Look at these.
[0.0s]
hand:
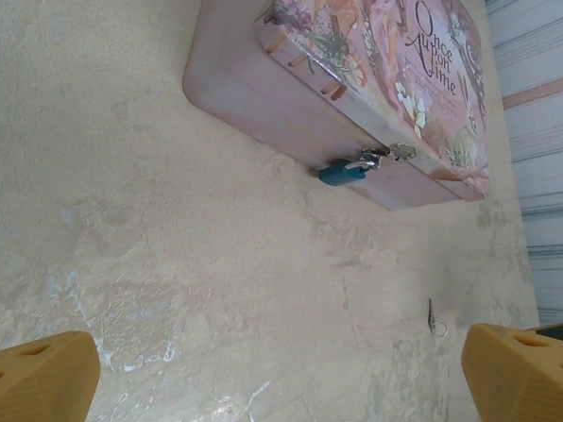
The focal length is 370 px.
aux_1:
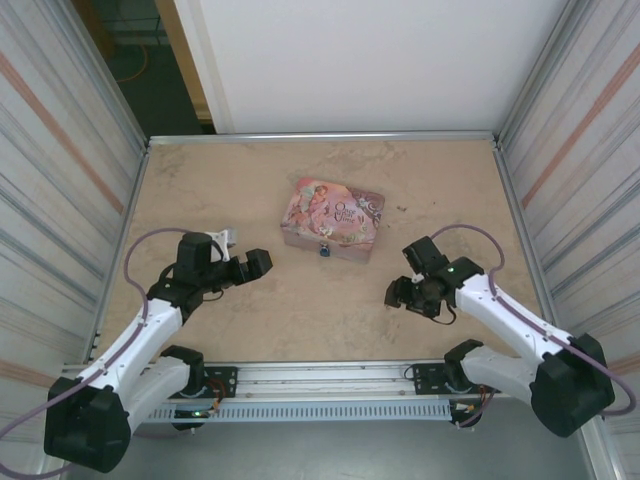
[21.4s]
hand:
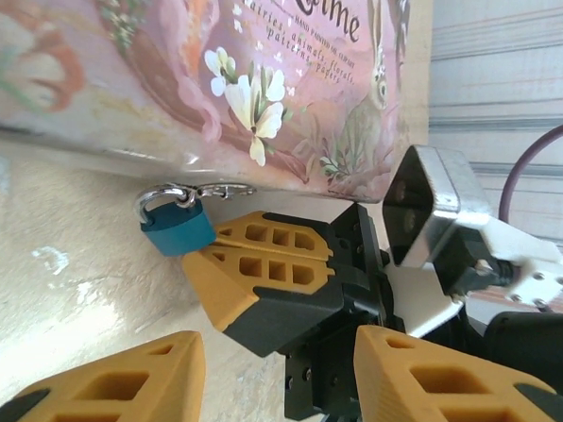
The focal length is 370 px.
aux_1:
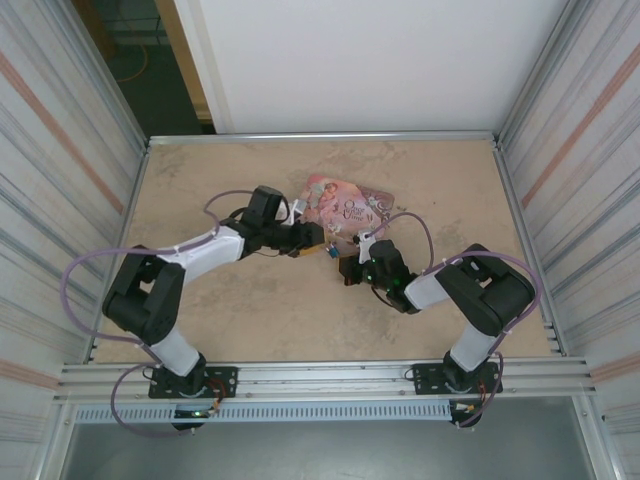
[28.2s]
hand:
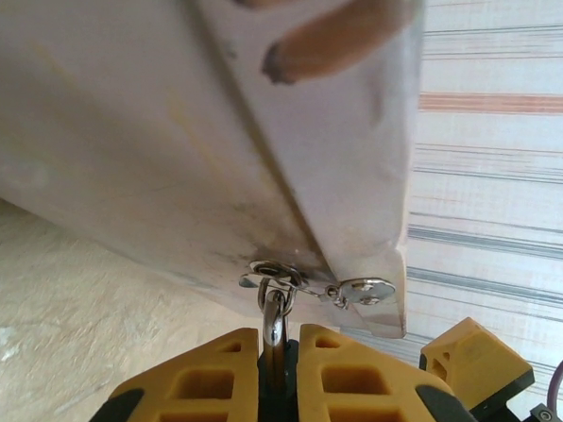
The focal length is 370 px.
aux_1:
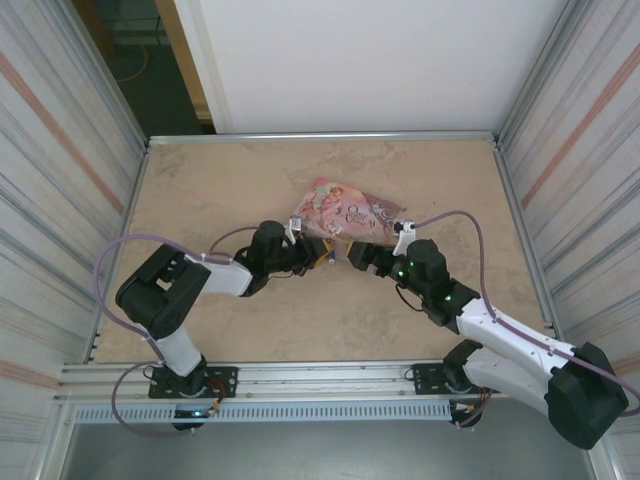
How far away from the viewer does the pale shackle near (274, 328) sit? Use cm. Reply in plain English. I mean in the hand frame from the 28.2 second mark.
About 8.0 centimetres.
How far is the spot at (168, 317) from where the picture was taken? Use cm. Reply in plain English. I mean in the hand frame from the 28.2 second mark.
Maybe 17.9 centimetres.
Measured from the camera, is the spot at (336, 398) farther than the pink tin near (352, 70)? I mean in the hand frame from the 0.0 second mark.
yep
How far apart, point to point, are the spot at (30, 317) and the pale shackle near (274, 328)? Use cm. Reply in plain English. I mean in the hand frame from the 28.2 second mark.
Around 8.4 centimetres, point to point.
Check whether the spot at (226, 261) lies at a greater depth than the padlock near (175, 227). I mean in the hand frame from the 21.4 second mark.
yep
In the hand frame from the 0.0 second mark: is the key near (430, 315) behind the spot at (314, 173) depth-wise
yep
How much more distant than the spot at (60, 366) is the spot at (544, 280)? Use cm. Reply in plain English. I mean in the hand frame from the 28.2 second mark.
45.8 centimetres, approximately.
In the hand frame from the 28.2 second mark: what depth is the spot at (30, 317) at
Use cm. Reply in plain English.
That's 11.3 centimetres.
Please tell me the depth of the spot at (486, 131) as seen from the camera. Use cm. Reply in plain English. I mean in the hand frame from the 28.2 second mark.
About 60.6 centimetres.
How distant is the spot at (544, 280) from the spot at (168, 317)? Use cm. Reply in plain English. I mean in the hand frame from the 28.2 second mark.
Looks like 62.2 centimetres.
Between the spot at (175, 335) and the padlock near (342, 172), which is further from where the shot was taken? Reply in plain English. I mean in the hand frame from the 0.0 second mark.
I think the padlock near (342, 172).
